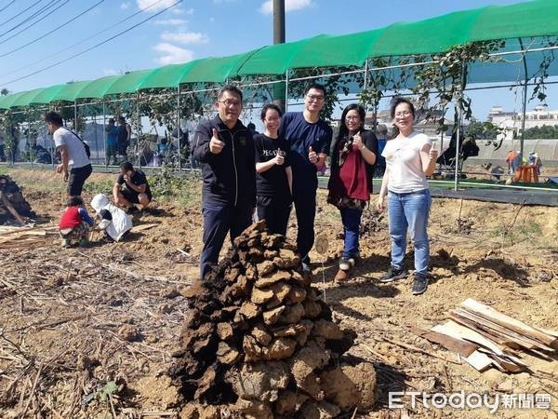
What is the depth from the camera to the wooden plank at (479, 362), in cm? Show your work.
Edges: (463, 358), (492, 361)
Physical size across the line of sight ≈ 18.8 cm
Apparent size = sqrt((492 - 463)^2 + (361 - 358)^2) = 29 px
Focal length ≈ 470 px
Depth = focal length * physical size / apparent size = 470 * 18.8 / 29 = 304.7 cm
